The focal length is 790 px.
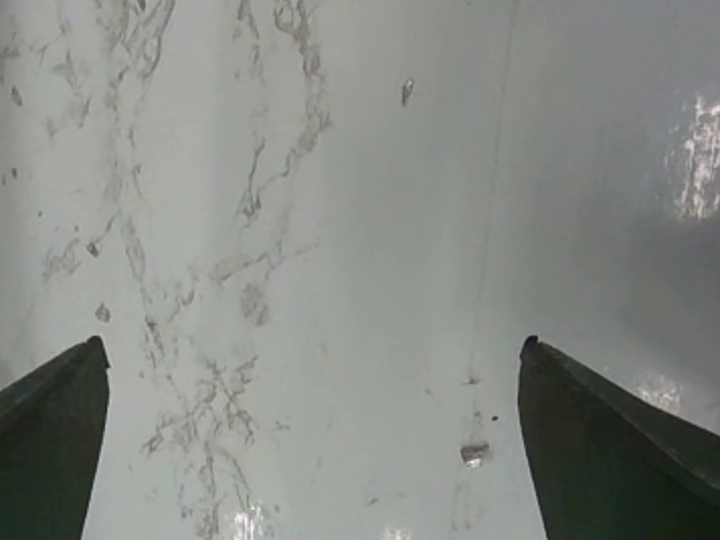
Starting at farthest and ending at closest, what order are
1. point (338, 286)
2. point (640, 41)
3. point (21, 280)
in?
point (21, 280) → point (338, 286) → point (640, 41)

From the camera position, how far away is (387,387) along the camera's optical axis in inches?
8.28

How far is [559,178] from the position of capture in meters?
0.17

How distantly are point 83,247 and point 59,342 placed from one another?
52 millimetres

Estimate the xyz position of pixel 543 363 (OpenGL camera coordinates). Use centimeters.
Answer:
(3.0, -1.5, -13.4)

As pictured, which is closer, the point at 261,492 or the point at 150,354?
the point at 261,492

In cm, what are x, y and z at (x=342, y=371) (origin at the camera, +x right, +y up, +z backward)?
(-0.5, -2.8, -22.1)

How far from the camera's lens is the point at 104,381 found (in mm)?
148

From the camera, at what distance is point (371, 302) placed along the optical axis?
210mm

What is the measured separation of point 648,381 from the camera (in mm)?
162

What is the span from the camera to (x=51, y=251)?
0.33m

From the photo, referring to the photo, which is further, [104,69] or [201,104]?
[104,69]

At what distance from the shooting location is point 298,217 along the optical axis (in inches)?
8.79

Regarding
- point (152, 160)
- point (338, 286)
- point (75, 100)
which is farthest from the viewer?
point (75, 100)

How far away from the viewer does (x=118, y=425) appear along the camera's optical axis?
0.31m

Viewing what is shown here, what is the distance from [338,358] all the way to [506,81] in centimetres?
9.0

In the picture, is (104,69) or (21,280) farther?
(21,280)

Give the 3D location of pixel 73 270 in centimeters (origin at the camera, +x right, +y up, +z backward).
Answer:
(-11.6, 0.0, -31.6)

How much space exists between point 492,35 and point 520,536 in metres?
0.12

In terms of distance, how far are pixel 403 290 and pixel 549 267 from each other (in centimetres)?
4.1

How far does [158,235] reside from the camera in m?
0.27

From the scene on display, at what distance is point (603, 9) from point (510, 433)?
0.312 ft

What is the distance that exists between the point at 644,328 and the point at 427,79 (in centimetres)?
7.4
